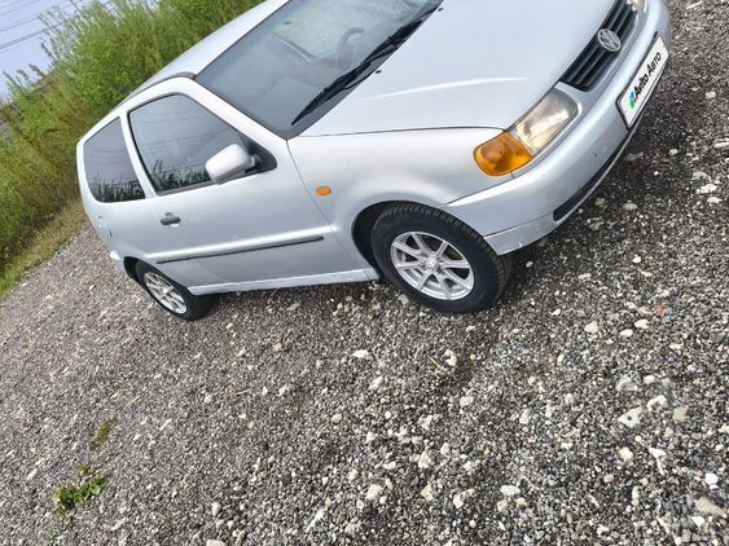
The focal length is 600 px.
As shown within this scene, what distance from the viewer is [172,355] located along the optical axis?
4868 mm

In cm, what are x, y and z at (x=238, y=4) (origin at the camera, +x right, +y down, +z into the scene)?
(-280, -599, 1311)

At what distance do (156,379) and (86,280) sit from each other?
11.4 feet

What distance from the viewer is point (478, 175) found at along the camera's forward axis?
267cm

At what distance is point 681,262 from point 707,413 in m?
0.88

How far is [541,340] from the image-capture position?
300 centimetres

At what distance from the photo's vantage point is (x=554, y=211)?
275 cm

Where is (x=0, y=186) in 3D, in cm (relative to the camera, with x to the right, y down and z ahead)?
(-637, -151, 1050)

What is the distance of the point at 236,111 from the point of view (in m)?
3.32

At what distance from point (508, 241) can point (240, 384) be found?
2166 mm

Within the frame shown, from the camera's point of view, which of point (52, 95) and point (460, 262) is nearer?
point (460, 262)

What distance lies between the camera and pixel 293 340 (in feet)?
13.4

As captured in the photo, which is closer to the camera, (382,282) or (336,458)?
(336,458)

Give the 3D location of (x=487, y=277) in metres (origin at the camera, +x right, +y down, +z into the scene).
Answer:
(0.63, 0.02, 3.05)

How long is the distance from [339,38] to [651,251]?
2.20 meters

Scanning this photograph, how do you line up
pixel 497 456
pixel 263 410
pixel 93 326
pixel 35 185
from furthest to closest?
pixel 35 185 → pixel 93 326 → pixel 263 410 → pixel 497 456

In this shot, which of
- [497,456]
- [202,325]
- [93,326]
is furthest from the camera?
[93,326]

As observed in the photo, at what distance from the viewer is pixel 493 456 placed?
8.74 ft

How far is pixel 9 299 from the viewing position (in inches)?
346

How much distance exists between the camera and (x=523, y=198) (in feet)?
8.75

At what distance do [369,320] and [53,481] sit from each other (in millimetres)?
2629

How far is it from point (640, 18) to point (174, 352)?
4049mm

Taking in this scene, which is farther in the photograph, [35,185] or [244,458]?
[35,185]
